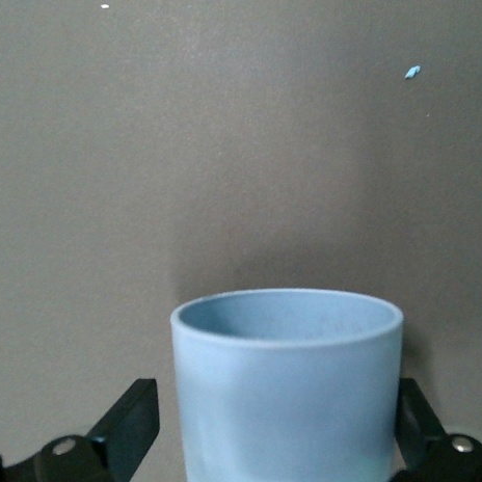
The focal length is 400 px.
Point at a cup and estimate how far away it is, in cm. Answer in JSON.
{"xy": [288, 373], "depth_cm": 11.2}
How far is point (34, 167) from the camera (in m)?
0.20
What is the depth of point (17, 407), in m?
0.19
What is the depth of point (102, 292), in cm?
19.2
